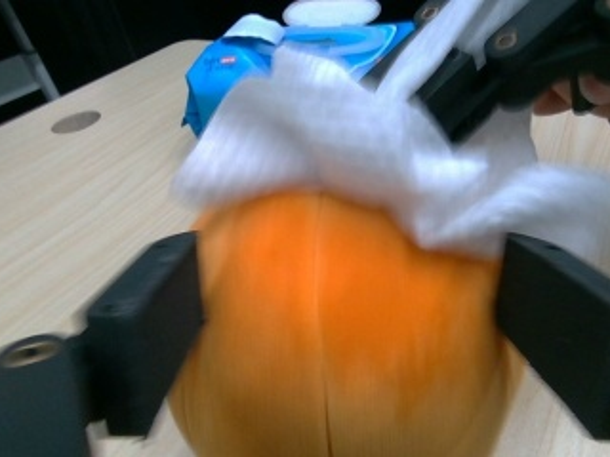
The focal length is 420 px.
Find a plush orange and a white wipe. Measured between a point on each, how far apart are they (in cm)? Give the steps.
Plush orange: at (353, 362), depth ~ 8.9 cm
White wipe: at (307, 132), depth ~ 9.5 cm
Gap in the image plane ~ 5.2 cm
Depth gap = 9.5 - 8.9 = 0.6 cm
Distance = sqrt(gap in the image plane**2 + depth gap**2) = sqrt(5.2**2 + 0.6**2) = 5.2 cm
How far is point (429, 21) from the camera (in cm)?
10.4
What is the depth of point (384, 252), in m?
0.087
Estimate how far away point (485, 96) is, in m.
0.101
